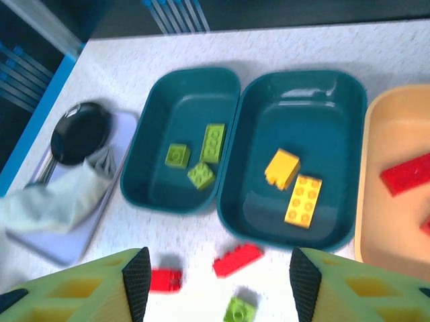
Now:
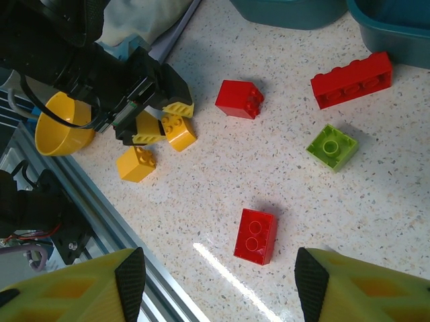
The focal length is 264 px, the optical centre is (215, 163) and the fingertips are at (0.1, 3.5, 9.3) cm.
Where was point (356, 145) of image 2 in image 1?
[254, 311]
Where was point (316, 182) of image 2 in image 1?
out of view
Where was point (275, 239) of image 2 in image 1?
out of view
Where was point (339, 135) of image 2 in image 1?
[241, 306]
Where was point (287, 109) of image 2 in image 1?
[201, 280]
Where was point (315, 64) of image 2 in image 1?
[212, 241]
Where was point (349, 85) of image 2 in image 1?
[238, 266]
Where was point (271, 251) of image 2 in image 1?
out of view
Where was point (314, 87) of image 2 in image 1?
[216, 268]
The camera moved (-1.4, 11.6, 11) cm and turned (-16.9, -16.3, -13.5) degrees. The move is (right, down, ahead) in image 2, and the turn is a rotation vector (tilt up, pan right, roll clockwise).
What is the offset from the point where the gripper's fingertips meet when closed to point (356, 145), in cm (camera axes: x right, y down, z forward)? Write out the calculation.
In image 1: (254, 311)
Lens distortion: small
With the camera's turn undone = (254, 311) rotated by (16.9, 16.3, 13.5) degrees = (300, 240)
Disparity in y = 240 - 145 = 95 px
Pixels from centre = 240 - 163 = 77 px
Depth = (focal length * move down - pixels from centre * move ahead) / disparity = (264 * 11.6 - 77 * 11) / 95 = (3062.4 - 847) / 95 = 2215.4 / 95 = 23.3 cm
Right of the camera = (x - centre x) * depth / focal length = (356 - 215) * 23.3 / 264 = 12.4 cm
Down from the camera = (y - centre y) * depth / focal length = (145 - 163) * 23.3 / 264 = -1.6 cm
Offset = (right, down, depth) - fingertips = (12.4, -1.6, 23.3) - (0.1, 3.5, 9.3) = (12.3, -5.1, 14.0) cm
Between the fingers? no
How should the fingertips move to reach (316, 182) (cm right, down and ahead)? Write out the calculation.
In image 1: out of view, so can't triangulate
Estimated depth: about 25.6 cm
Right of the camera = (x - centre x) * depth / focal length = (316 - 215) * 25.6 / 264 = 9.8 cm
Down from the camera = (y - centre y) * depth / focal length = (182 - 163) * 25.6 / 264 = 1.8 cm
Offset = (right, down, depth) - fingertips = (9.8, 1.8, 25.6) - (0.1, 3.5, 9.3) = (9.7, -1.7, 16.3) cm
Between the fingers? no
